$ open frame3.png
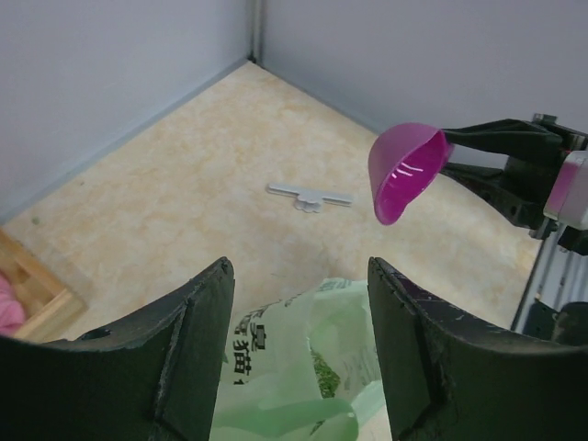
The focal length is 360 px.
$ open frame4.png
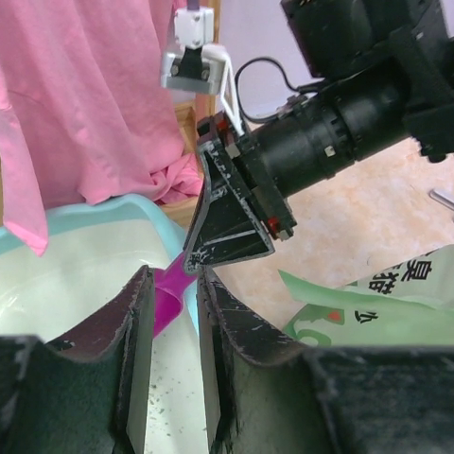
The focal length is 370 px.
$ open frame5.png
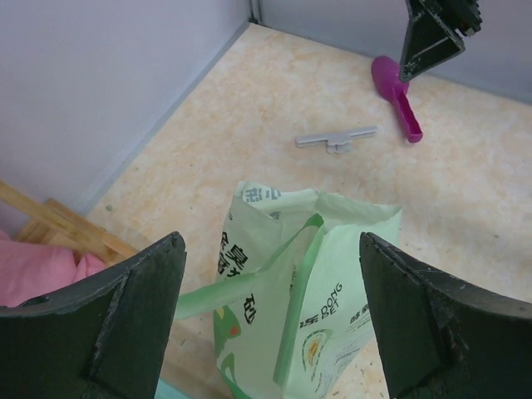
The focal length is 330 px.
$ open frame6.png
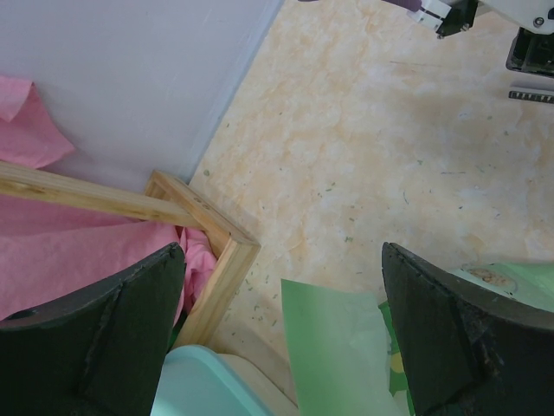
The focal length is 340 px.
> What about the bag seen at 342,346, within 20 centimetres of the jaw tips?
Yes
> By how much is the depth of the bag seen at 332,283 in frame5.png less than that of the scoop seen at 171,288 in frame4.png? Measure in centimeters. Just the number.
8.2
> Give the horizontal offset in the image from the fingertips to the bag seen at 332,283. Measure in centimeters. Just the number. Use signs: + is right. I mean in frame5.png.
4.7
